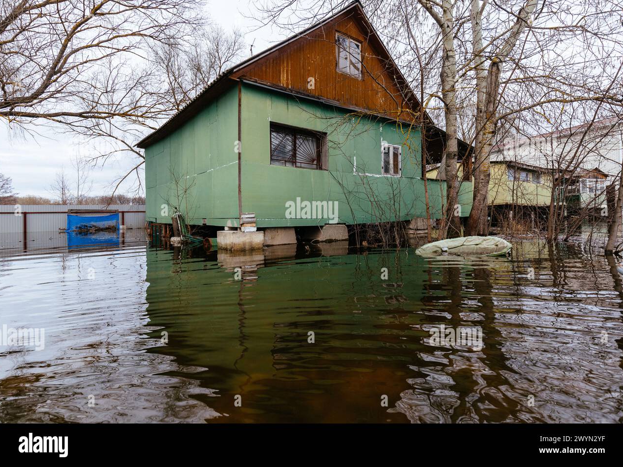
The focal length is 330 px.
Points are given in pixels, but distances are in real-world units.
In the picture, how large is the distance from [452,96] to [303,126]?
4.60m

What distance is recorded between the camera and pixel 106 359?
8.22 feet

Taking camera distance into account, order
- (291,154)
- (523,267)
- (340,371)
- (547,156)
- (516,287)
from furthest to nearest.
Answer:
(291,154)
(547,156)
(523,267)
(516,287)
(340,371)

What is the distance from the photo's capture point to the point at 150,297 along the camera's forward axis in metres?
4.46

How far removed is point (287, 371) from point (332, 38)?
12538 millimetres

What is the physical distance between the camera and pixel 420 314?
342 centimetres

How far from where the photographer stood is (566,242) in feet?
35.9

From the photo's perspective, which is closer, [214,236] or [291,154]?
[291,154]

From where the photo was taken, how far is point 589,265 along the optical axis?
6.43 meters

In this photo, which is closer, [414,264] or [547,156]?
[414,264]

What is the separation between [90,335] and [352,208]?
33.2 feet

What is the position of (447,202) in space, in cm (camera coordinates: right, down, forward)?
(392, -90, 964)

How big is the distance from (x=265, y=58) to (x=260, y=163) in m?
3.21

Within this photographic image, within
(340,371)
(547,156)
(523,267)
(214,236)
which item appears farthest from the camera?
(214,236)

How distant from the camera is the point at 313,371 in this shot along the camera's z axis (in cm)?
223

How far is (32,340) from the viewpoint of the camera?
9.68ft

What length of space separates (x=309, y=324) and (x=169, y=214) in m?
13.8

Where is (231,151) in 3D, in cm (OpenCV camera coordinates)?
(-238, -245, 997)

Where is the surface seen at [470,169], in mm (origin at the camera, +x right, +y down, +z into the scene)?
(4465, -1803, 9348)

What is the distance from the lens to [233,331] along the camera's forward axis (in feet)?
10.0

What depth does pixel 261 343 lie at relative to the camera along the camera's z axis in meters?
2.75

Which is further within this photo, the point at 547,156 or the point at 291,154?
the point at 291,154

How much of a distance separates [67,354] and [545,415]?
3.25m
